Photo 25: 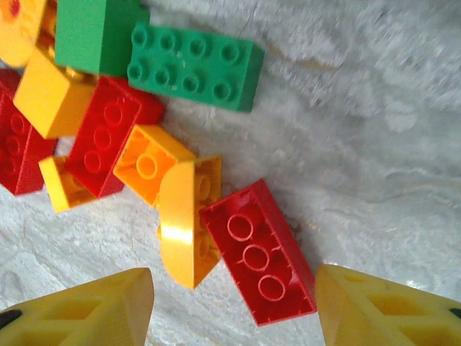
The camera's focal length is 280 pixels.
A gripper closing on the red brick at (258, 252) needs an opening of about 0.036 meters.
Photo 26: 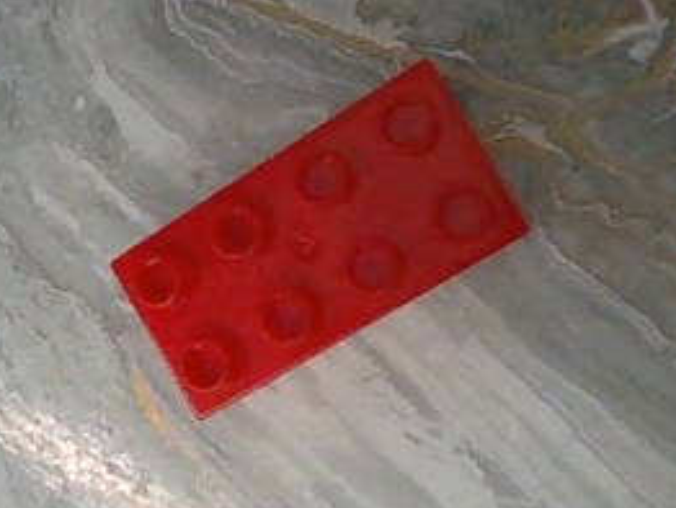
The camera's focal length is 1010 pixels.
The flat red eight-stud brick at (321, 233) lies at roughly 0.162 meters from the camera.
